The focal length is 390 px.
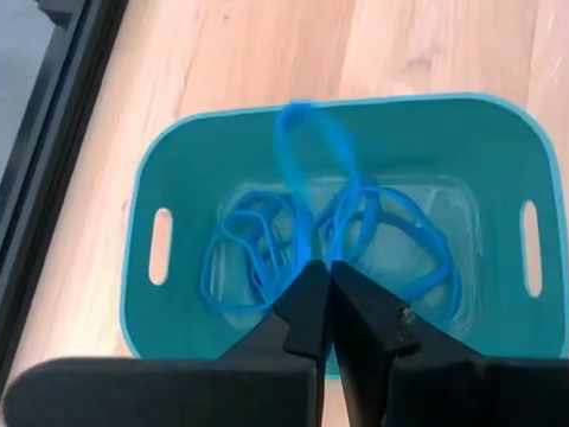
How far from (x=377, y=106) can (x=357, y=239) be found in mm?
64

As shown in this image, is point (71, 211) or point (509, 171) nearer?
point (509, 171)

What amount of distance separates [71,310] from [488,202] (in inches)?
9.05

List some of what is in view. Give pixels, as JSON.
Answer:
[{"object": "blue rubber band", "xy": [308, 139]}]

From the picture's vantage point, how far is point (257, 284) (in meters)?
0.183

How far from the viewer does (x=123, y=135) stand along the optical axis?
9.57 inches

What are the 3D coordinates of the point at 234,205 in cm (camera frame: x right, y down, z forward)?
(-2.6, -0.4, 20.2)

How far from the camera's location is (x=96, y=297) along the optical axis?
22.3 cm

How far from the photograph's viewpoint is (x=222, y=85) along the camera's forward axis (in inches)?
9.12

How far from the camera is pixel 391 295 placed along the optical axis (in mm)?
80

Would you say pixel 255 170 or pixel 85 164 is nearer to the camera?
pixel 255 170

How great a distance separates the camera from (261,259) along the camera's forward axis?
184 millimetres

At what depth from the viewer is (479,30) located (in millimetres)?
197

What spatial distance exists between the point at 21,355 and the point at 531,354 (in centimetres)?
26.0

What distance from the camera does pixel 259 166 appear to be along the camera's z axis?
18.7 centimetres

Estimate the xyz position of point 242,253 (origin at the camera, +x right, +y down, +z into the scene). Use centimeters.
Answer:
(-2.1, 2.0, 19.0)

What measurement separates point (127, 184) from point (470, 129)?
189 mm

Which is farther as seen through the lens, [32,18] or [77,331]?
[32,18]
